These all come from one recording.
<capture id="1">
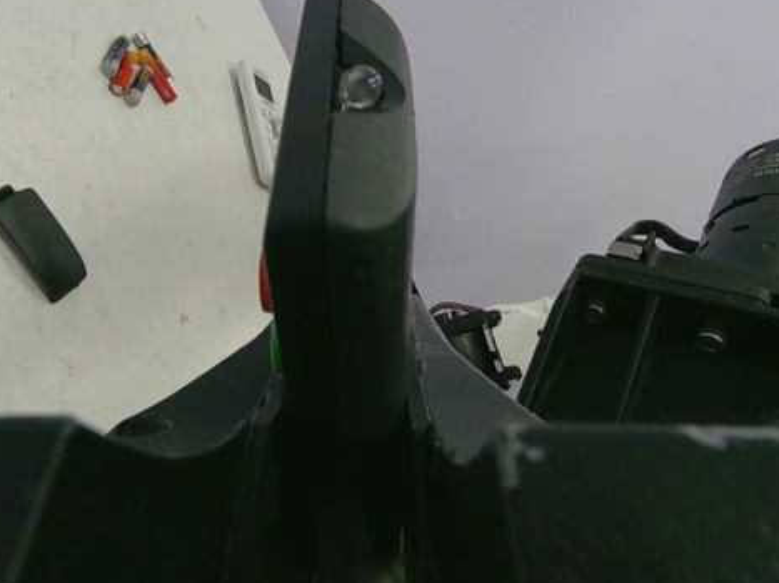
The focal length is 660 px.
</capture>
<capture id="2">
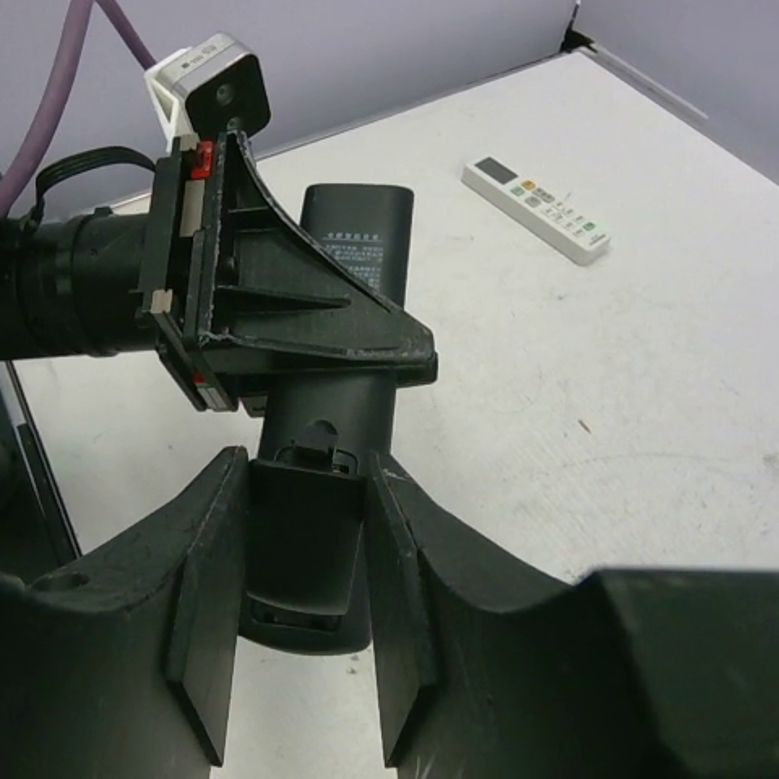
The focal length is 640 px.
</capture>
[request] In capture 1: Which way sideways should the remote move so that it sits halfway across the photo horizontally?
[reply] Right
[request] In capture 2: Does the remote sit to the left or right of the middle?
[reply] Right
